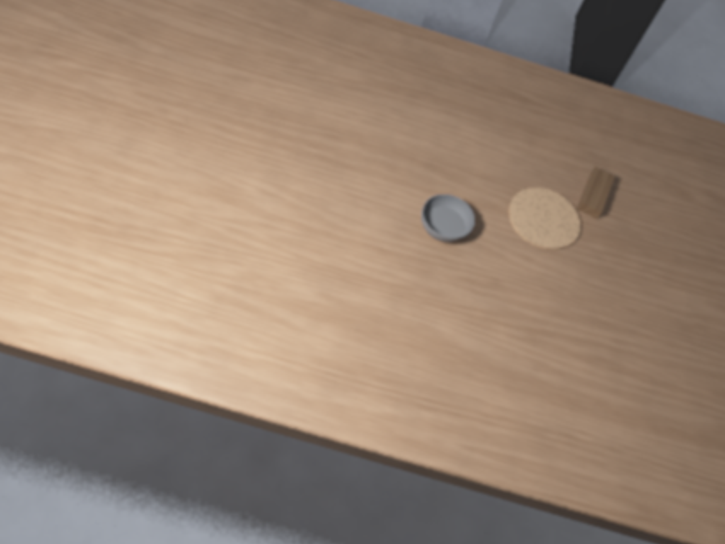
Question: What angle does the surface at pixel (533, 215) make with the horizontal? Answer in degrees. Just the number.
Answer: 0

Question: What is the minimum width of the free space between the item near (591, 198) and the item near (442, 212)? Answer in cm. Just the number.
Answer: 15.0

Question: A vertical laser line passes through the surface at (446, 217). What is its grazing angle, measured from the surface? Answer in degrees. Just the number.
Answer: 89

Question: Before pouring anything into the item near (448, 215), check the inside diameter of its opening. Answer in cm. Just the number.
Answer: 6.0

